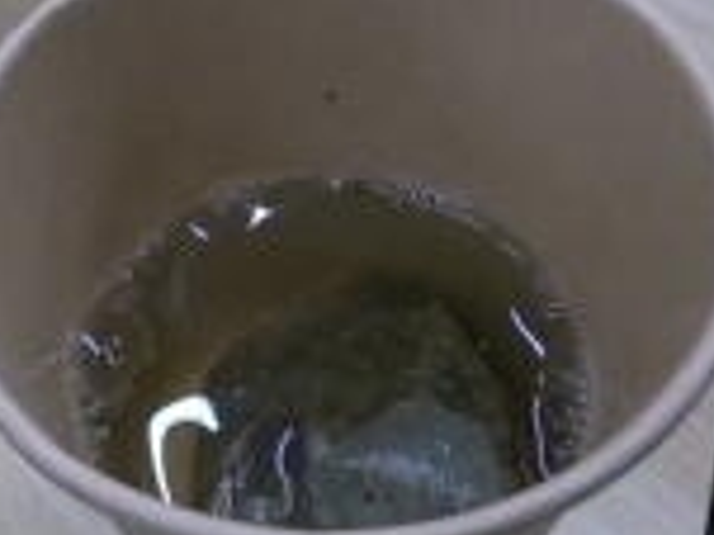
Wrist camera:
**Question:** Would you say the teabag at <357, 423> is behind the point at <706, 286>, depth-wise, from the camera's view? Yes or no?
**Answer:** yes

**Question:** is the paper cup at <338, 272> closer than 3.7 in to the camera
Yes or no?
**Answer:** no

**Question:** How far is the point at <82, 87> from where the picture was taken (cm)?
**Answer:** roughly 11.3 cm

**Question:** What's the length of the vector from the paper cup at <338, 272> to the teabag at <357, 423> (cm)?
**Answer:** roughly 2.2 cm

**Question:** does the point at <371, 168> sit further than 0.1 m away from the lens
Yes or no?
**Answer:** yes

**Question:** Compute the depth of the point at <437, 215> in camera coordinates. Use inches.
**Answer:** roughly 5.3 in

